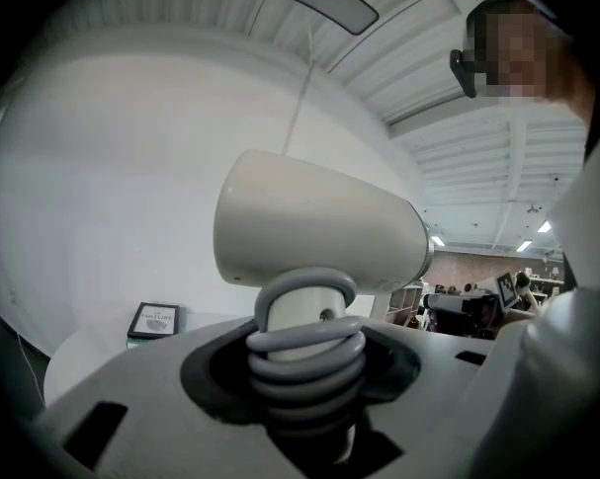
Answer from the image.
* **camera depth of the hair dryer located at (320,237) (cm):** 8
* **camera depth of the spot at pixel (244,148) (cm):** 64
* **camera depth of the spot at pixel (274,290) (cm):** 8
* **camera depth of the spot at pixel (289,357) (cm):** 6
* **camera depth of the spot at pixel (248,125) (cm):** 64
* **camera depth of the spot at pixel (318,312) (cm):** 7
